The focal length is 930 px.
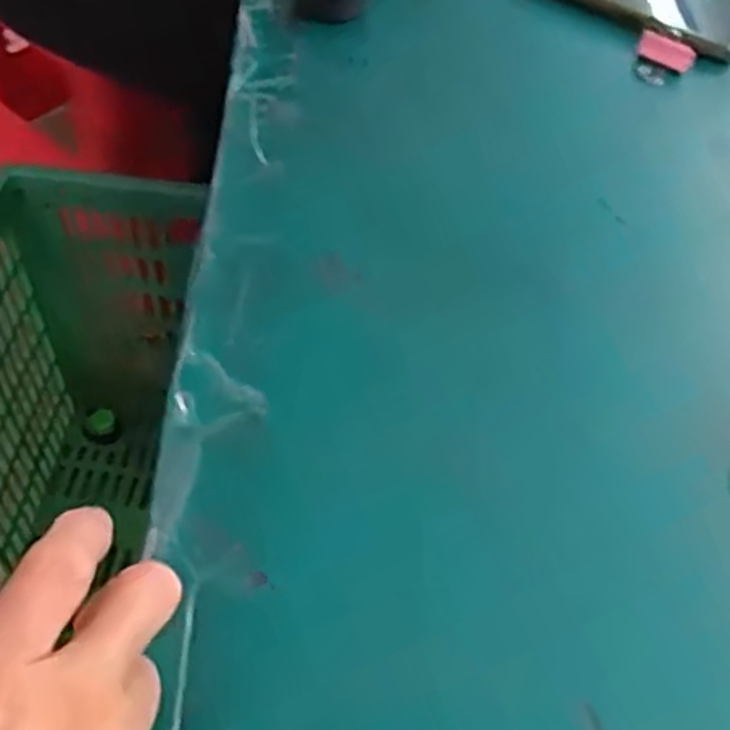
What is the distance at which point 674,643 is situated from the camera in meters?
0.38

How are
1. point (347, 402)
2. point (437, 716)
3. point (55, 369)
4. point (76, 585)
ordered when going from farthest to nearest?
point (55, 369) > point (347, 402) > point (437, 716) > point (76, 585)

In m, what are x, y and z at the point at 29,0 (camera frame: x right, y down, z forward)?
(-0.503, -0.546, 1.347)

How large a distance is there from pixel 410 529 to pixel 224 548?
0.08 metres

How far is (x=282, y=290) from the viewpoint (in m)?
0.47

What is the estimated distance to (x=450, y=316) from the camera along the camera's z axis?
0.47 meters

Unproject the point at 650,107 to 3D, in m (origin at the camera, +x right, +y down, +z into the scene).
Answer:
(0.179, -0.162, 0.575)

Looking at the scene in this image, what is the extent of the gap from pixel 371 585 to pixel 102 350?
2.547 feet

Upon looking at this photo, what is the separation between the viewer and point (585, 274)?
0.50 metres

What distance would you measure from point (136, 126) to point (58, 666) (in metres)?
1.35

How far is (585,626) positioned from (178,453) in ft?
0.59

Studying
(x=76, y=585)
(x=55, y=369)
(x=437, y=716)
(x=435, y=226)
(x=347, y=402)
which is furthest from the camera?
(x=55, y=369)

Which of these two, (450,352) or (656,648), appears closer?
(656,648)

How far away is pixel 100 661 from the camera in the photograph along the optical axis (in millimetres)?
266

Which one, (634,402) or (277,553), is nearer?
(277,553)

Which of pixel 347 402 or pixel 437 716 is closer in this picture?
pixel 437 716

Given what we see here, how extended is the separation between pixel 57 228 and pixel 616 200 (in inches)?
23.86

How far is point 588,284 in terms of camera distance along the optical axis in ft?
1.62

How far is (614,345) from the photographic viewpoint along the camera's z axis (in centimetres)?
47.3

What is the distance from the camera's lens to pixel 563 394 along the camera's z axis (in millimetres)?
453

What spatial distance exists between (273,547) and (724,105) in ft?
1.33

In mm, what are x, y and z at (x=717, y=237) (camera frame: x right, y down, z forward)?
(197, -71, 518)

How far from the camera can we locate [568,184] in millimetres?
531
